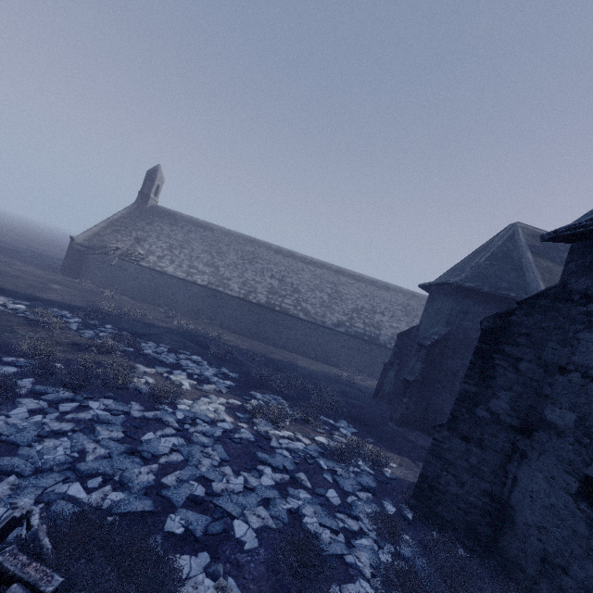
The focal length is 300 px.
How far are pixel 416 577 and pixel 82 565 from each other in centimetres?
487

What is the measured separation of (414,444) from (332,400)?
12.2 feet

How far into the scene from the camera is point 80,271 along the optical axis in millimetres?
24953

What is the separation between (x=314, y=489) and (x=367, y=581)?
208cm

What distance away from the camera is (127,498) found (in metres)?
4.82

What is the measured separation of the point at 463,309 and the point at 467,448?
892 centimetres

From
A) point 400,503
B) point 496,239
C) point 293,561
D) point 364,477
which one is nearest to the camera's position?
point 293,561

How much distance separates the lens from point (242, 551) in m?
4.65

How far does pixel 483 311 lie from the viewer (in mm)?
13664

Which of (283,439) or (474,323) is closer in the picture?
(283,439)

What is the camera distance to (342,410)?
44.3 feet

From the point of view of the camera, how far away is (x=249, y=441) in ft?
26.3

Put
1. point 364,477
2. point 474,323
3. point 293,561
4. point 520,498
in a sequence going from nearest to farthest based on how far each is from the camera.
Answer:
point 293,561, point 520,498, point 364,477, point 474,323

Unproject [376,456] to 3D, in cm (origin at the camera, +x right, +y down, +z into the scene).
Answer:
(253, 505, 937)

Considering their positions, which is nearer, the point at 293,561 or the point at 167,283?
the point at 293,561

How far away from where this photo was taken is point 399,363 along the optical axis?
56.7ft

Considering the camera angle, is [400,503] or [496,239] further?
[496,239]

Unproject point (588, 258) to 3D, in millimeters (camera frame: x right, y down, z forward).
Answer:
(6089, -782, 6176)

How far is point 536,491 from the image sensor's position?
5.64 metres

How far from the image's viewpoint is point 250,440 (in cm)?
802

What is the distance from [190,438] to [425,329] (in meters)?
13.5

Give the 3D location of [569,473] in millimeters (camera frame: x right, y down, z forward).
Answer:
(4771, 3086, 5184)

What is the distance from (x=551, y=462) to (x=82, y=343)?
14.0 meters
